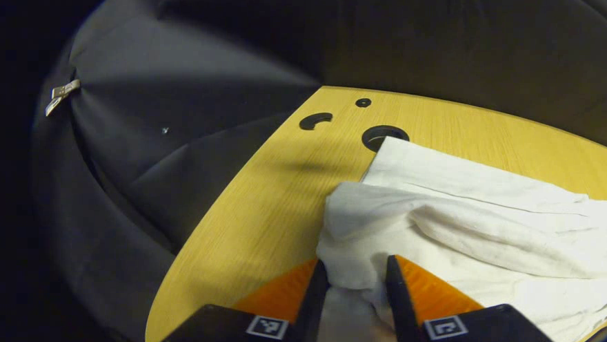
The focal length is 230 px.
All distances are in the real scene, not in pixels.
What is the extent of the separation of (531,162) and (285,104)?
1.335ft

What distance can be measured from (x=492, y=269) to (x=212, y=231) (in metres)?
0.225

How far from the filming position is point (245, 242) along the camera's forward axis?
0.168 metres

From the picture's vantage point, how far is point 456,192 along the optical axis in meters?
0.150

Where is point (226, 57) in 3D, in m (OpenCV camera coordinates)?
(-0.143, -0.212, 0.314)

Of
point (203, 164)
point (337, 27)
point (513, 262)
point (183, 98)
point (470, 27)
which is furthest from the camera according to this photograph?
point (203, 164)

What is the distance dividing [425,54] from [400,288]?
0.289 meters

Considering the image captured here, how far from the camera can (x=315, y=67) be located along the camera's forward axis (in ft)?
1.054

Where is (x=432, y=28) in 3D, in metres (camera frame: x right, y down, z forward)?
(0.133, -0.190, 0.172)

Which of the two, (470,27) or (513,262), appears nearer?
(513,262)

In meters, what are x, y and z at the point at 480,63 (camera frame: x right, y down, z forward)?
(0.209, -0.159, 0.178)

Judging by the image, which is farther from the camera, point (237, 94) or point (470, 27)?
point (237, 94)

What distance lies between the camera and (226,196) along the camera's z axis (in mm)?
213

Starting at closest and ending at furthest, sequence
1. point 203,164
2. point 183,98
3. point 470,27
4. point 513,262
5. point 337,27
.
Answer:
point 513,262 < point 470,27 < point 337,27 < point 183,98 < point 203,164

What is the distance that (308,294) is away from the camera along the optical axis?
94mm

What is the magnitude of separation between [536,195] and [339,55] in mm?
318

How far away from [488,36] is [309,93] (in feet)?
1.016

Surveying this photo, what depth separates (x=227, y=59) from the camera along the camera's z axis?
31.8cm

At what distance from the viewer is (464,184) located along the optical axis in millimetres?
154

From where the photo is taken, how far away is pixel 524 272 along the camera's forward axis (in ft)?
0.255

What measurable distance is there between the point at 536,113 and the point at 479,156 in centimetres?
18.1

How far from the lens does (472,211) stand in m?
0.107
